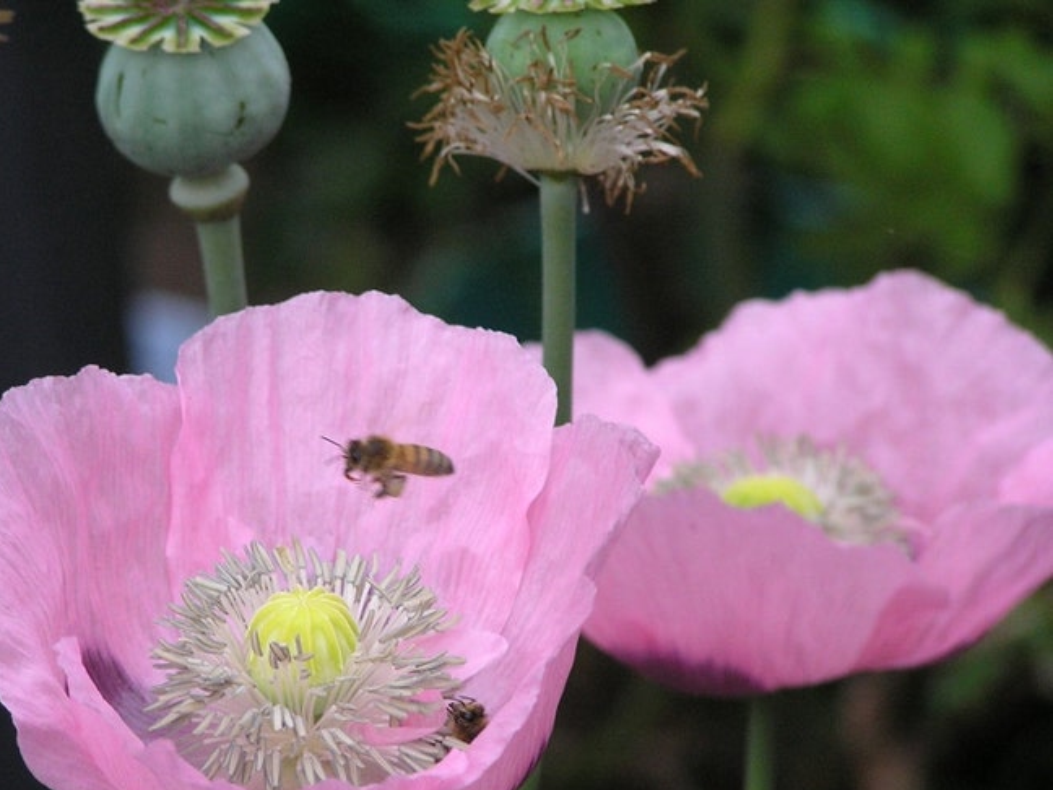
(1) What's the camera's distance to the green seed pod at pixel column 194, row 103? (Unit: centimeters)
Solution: 41.5 cm
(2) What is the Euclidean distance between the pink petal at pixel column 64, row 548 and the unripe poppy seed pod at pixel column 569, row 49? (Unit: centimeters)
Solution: 9.9 cm
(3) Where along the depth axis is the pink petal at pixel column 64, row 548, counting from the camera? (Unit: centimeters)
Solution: 43.5 cm
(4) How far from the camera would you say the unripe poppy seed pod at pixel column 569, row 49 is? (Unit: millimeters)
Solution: 406 mm
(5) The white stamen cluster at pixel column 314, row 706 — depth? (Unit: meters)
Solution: 0.455 m
